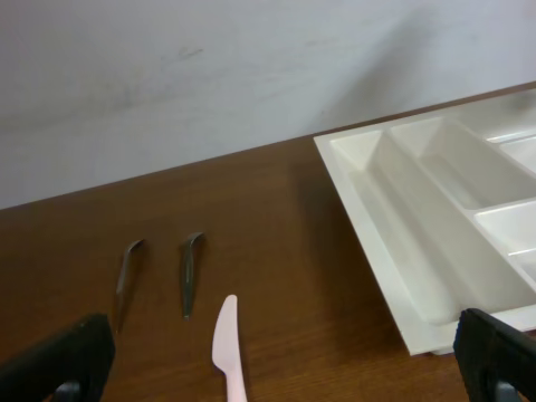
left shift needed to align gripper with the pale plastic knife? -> yep
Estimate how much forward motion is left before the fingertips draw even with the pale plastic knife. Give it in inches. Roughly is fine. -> Approximately 5 inches.
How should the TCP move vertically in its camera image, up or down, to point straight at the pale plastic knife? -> Move down in the image.
